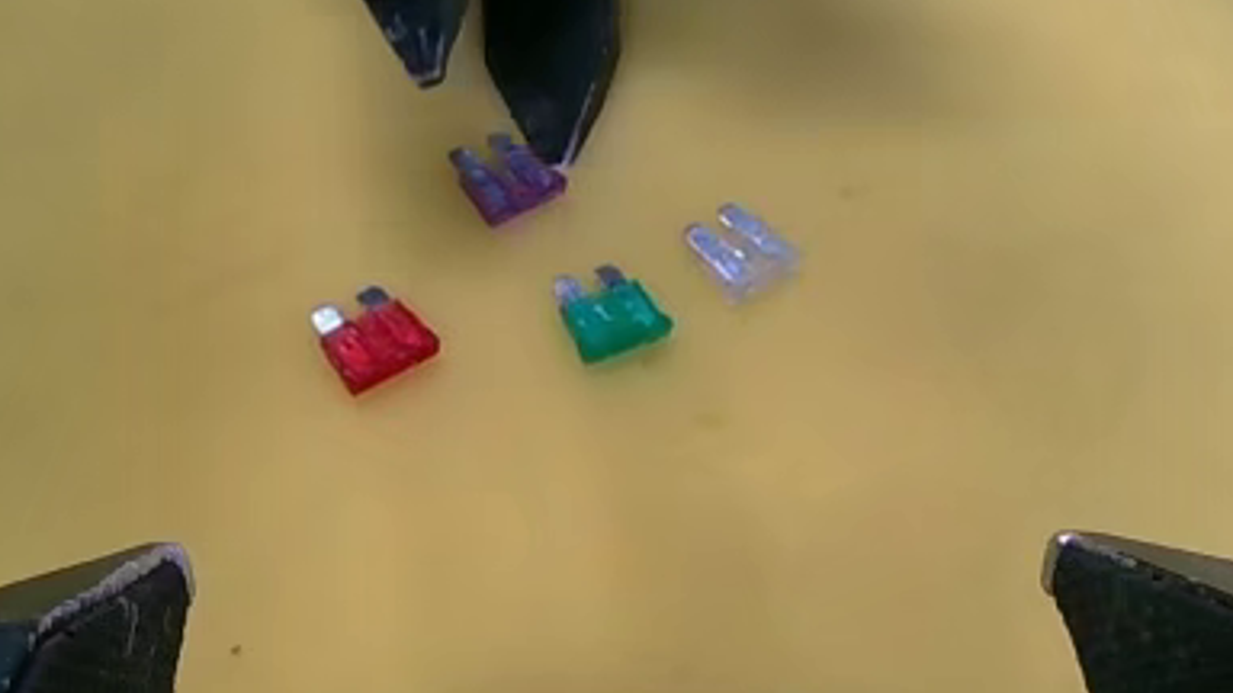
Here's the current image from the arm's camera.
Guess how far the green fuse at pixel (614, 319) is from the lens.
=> 0.229 m
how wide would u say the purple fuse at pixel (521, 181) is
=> 0.016 m
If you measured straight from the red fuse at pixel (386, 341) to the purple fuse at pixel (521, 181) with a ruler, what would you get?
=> 0.047 m
